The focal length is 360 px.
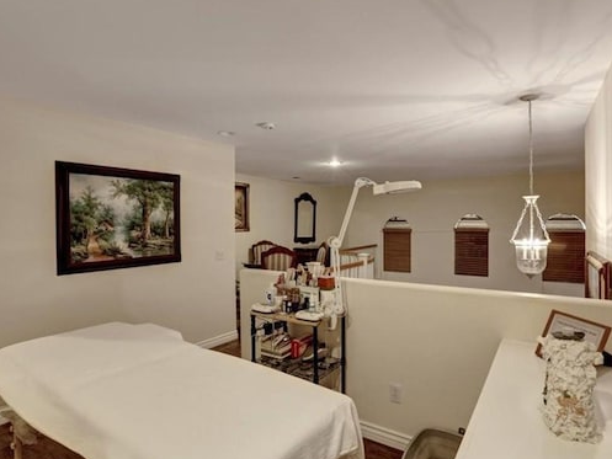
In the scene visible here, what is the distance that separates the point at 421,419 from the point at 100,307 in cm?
257

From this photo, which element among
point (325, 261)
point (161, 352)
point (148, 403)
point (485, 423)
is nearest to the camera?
point (485, 423)

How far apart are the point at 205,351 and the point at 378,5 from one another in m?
1.82

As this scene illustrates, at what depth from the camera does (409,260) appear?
7259 mm

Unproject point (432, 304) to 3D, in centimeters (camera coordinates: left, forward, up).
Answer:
(-76, 215, -45)

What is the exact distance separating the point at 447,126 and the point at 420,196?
13.3 feet

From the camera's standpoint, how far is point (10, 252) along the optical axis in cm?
249

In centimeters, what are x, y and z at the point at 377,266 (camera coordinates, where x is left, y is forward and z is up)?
(-152, 766, -78)

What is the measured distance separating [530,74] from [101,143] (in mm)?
3100

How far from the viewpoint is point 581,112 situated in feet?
8.93

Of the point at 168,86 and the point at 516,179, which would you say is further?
the point at 516,179

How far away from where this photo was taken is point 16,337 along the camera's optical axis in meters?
2.53

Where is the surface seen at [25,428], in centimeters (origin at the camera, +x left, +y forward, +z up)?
(140, 183, -100)

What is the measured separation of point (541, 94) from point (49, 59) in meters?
2.91

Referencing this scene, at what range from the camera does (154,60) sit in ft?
6.30

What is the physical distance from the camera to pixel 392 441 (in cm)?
231

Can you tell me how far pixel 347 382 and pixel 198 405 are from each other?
1.37 metres

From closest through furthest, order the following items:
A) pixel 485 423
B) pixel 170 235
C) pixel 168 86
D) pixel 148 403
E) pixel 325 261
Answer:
pixel 485 423 → pixel 148 403 → pixel 168 86 → pixel 170 235 → pixel 325 261

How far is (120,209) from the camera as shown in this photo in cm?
308

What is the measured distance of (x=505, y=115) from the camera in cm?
277

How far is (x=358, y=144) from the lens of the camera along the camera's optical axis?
12.5 feet

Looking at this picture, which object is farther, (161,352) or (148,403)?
(161,352)

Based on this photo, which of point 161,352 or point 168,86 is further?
point 168,86
